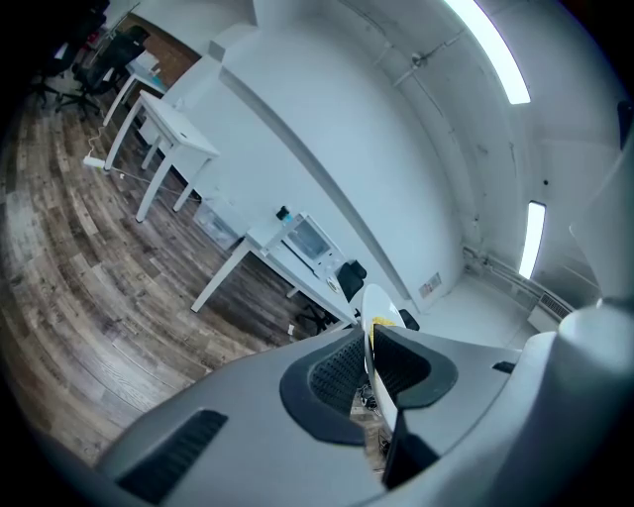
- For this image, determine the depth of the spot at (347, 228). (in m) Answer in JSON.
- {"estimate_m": 2.178}
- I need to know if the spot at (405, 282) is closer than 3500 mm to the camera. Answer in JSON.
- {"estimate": true}
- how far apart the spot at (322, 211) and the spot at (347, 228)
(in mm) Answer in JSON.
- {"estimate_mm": 451}
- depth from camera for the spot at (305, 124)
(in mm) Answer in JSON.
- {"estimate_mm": 1425}
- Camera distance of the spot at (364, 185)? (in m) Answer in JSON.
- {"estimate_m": 1.841}
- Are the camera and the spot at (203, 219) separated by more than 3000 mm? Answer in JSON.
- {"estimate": false}
